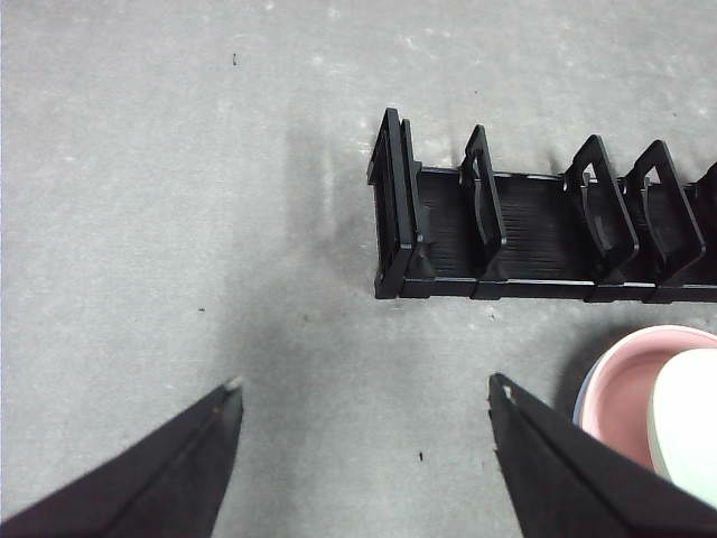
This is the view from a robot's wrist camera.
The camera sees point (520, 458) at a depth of 10.1 centimetres.
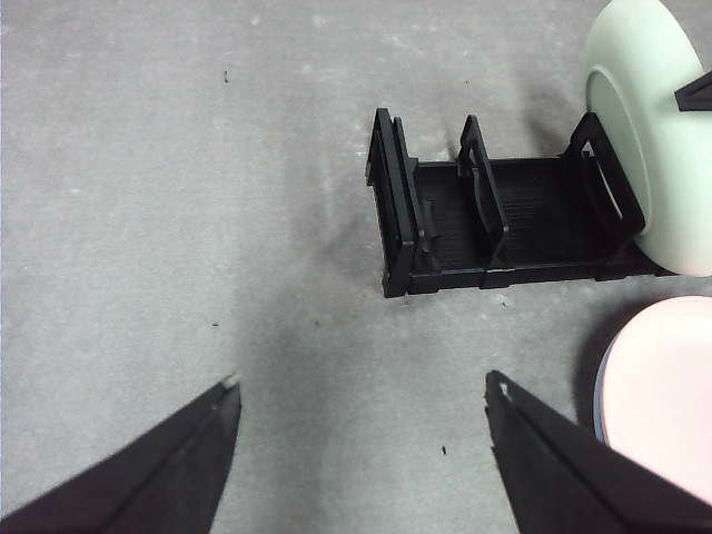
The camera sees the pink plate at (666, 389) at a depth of 36.5 centimetres.
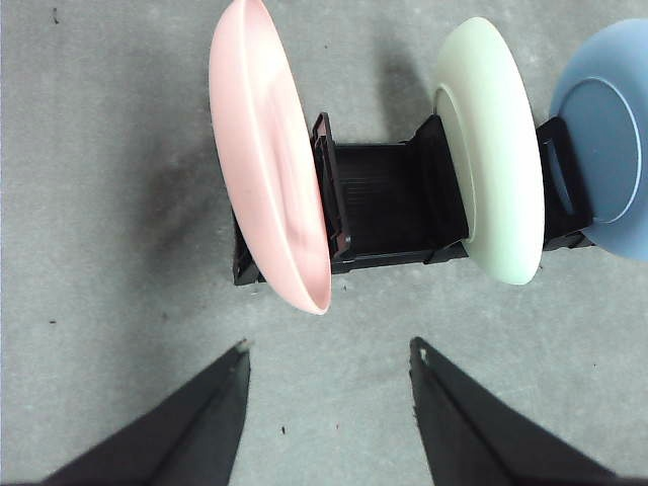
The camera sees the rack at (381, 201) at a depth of 42.3 centimetres.
